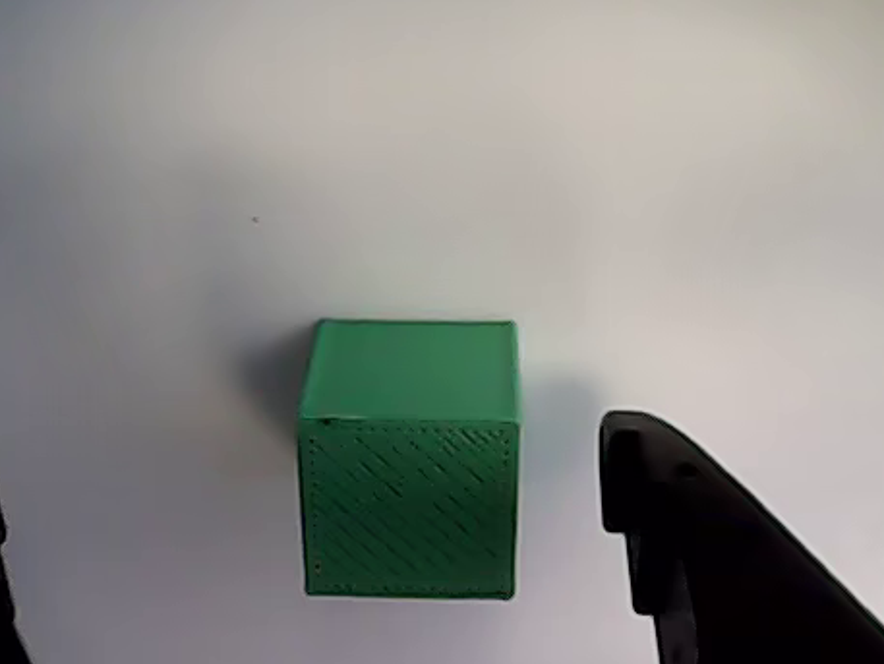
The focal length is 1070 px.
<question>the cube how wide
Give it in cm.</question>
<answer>2.1 centimeters.</answer>
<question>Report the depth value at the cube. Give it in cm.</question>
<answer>10.0 centimeters.</answer>
